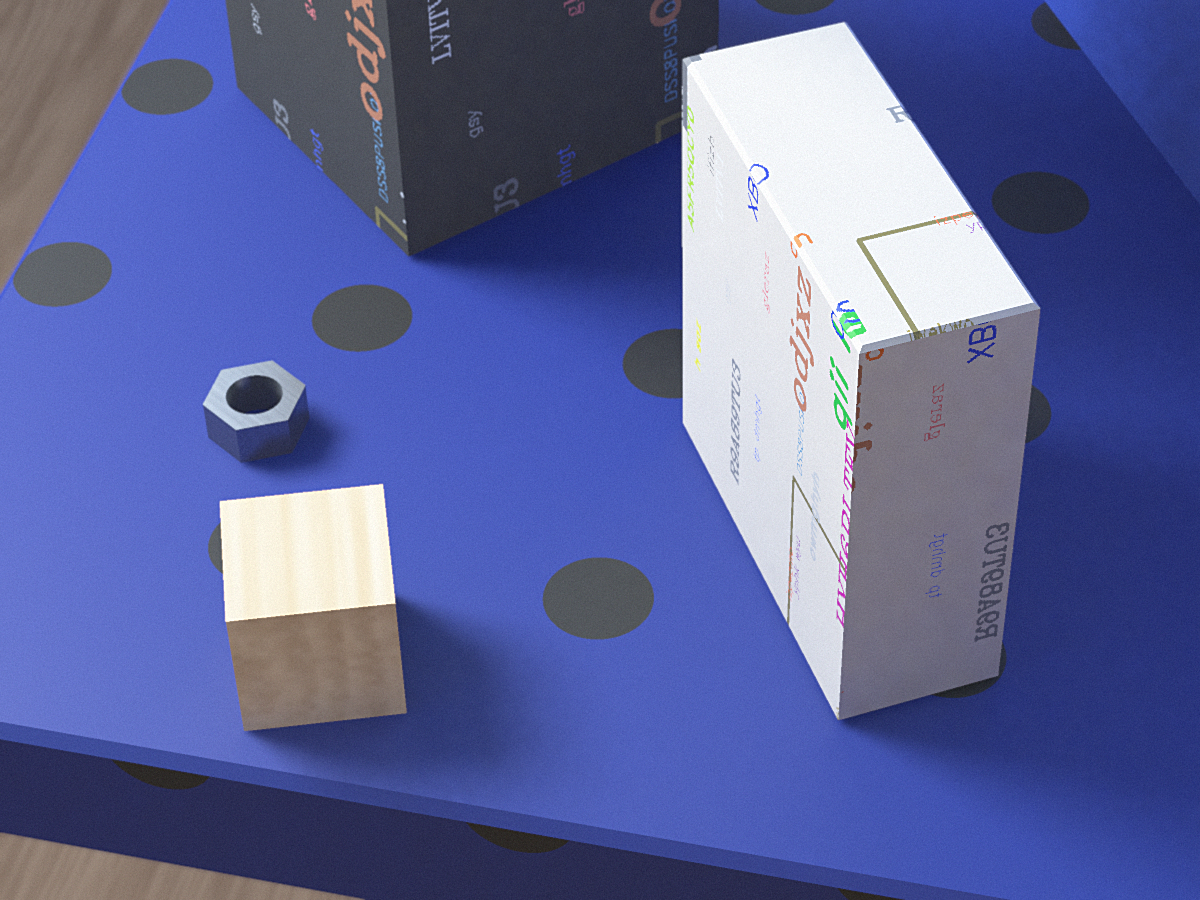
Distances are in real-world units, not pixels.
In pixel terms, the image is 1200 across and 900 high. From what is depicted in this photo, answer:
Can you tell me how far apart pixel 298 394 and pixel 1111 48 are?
18.5 centimetres

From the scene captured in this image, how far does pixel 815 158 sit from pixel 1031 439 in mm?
95

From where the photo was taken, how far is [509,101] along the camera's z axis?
1.785 ft

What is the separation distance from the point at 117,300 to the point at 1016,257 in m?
0.171

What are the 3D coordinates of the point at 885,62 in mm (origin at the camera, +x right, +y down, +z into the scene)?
(59, -80, 594)

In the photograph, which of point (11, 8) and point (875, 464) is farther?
point (11, 8)

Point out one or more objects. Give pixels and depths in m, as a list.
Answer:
- nut (252, 395): 0.522 m

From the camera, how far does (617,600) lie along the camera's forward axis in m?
0.489

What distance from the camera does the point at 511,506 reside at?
0.506m

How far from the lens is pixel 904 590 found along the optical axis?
45.1cm

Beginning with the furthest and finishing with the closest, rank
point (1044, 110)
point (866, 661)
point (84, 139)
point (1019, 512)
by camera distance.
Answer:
point (84, 139) > point (1044, 110) > point (1019, 512) > point (866, 661)

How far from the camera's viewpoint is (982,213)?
1.836 ft

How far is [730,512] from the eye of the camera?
0.502m

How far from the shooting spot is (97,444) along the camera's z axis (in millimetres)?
519

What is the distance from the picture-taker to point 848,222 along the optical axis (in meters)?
0.431

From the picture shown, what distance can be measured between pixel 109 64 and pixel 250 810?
1.431 meters

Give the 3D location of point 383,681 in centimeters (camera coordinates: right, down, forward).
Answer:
(-3.5, 3.7, 46.6)

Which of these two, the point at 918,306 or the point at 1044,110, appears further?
the point at 1044,110
